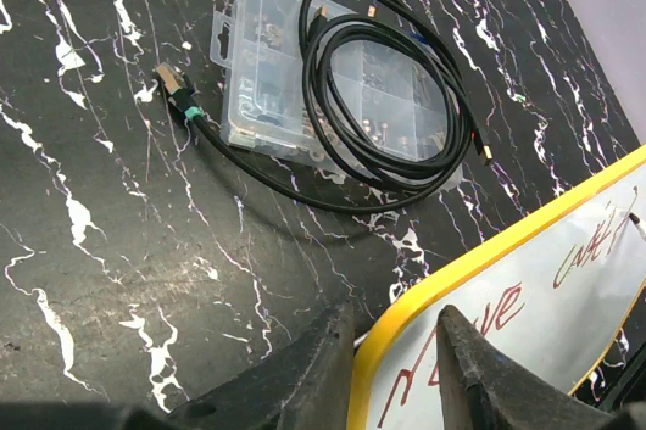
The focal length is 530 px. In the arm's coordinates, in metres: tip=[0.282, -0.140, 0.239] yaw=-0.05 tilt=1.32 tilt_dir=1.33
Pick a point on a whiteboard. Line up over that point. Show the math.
Whiteboard: pixel (545, 286)
Spot straight below the gripper: (392, 309)
Offset right in the image ≈ 0.094 m
Offset up in the image ≈ 0.029 m
Image right, in the arm's axes = (cos(yaw), sin(yaw)) = (cos(-0.05), sin(-0.05)) = (0.999, -0.050)
Image up, in the arm's axes = (-sin(yaw), cos(yaw)) = (0.050, 0.999)
Move = offset right · image right + offset up · image up = 0.094 · (0.999, -0.050) + 0.029 · (0.050, 0.999) = (0.095, 0.024) m
Goal = tip + move = (0.282, -0.140) + (0.095, 0.024) = (0.377, -0.116) m
Length of the move = √(0.095² + 0.024²) = 0.098 m
Already lined up (within 0.02 m)? 0.098 ≥ 0.02, so no
